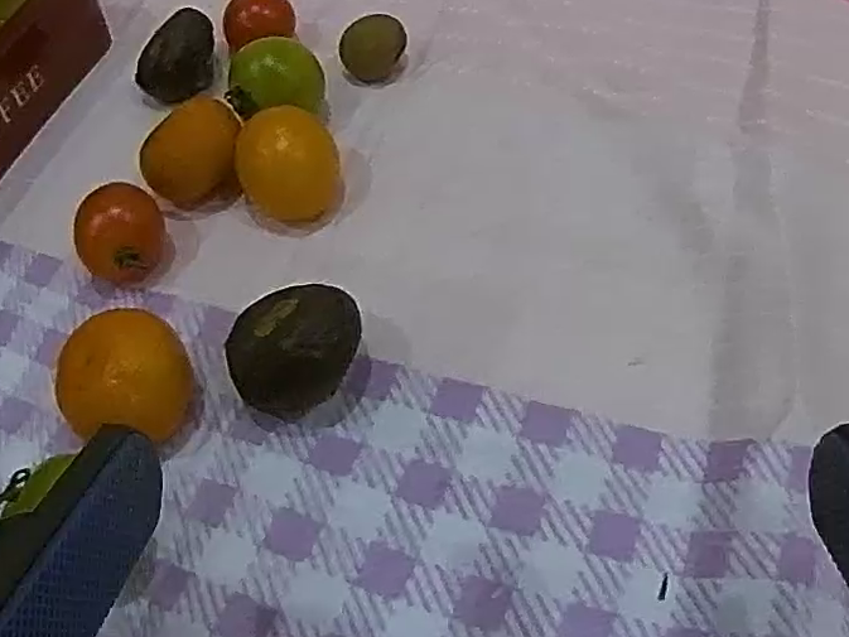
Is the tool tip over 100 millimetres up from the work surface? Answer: Nope
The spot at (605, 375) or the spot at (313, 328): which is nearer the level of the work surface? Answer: The spot at (605, 375)
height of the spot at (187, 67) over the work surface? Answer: 16 millimetres
